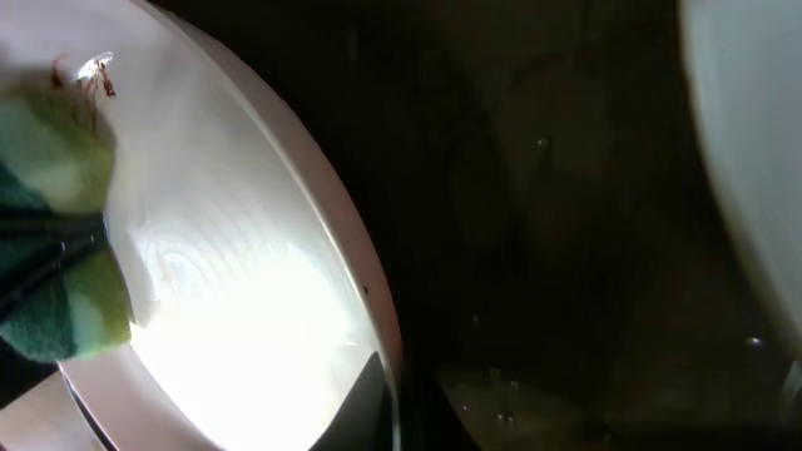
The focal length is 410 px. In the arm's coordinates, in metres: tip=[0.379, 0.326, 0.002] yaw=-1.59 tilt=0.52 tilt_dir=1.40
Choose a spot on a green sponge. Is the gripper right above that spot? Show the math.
Green sponge: at (65, 323)
Where the gripper would land: (408, 359)
Gap right in the picture ≈ -0.130 m
Gap up in the picture ≈ -0.021 m, after correcting for the viewing angle (in raw pixels, the point is above the landing spot)
Picture right, in the arm's axes = (cos(yaw), sin(yaw)) = (cos(-1.59), sin(-1.59)) = (-0.019, -1.000)
Picture up, in the arm's axes = (-sin(yaw), cos(yaw)) = (1.000, -0.019)
Move = gap right · picture right + gap up · picture up = -0.130 · (-0.019, -1.000) + (-0.021) · (1.000, -0.019) = (-0.019, 0.130) m
Target = tip + move = (0.379, 0.326) + (-0.019, 0.130) = (0.360, 0.456) m
Length of the move = √((-0.019)² + 0.130²) = 0.131 m
Lined up (within 0.02 m)? 0.131 ≥ 0.02, so no
